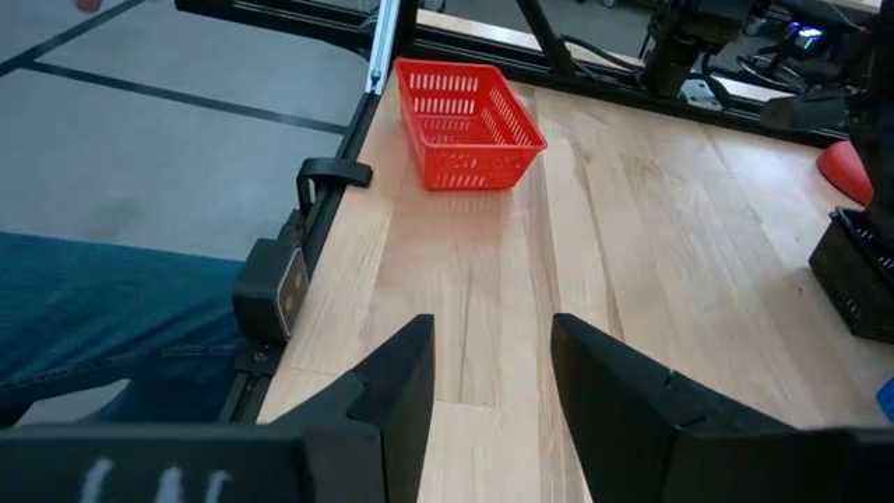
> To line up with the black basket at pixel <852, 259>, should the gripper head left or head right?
right
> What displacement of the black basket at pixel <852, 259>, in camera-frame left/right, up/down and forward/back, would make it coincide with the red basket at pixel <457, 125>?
13.0 inches to the left, then 5.6 inches up, then 4.4 inches forward
